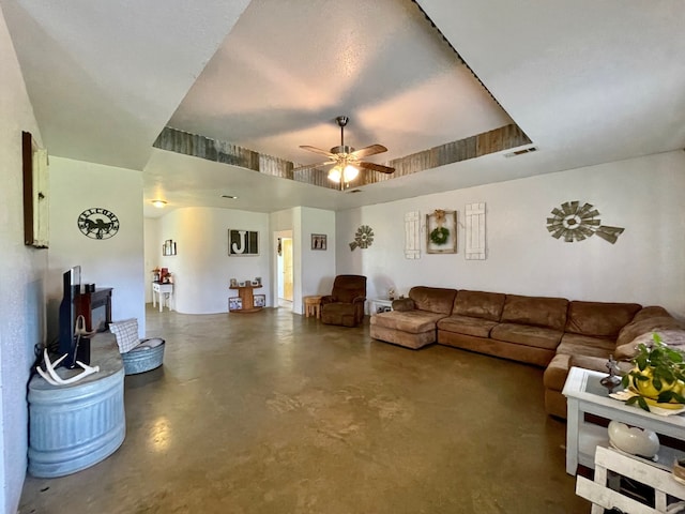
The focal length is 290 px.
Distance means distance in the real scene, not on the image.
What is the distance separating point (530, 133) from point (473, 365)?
2754mm

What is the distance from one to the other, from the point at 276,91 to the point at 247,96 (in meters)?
0.29

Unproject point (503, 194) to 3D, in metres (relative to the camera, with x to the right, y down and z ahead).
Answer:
(2.65, -1.03, 4.82)

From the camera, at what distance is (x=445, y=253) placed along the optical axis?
5.54 metres

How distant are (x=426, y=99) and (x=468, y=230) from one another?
3061 mm

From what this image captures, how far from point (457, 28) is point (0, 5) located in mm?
2213

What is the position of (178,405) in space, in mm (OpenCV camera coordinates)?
(-1542, 1391, 2750)

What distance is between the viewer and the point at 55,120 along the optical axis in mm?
2459

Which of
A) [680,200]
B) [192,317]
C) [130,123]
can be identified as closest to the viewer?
[130,123]

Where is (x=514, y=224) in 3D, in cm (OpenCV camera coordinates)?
(277, -53, 473)

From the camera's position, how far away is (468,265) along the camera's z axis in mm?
5258

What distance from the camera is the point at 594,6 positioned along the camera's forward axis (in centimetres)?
147

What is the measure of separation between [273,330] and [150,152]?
355 cm

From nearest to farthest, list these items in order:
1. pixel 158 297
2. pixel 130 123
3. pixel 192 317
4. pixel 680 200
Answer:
1. pixel 130 123
2. pixel 680 200
3. pixel 192 317
4. pixel 158 297

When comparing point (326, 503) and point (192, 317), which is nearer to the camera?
point (326, 503)

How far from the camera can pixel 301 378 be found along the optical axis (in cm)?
334

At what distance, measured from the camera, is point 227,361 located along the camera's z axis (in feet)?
12.8

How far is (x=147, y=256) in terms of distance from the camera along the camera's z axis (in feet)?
29.3

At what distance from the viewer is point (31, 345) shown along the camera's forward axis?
2.09m

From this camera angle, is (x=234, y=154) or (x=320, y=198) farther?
(x=320, y=198)

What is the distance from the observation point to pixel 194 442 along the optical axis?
220cm

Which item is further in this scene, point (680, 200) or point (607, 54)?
point (680, 200)

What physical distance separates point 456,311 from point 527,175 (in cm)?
239
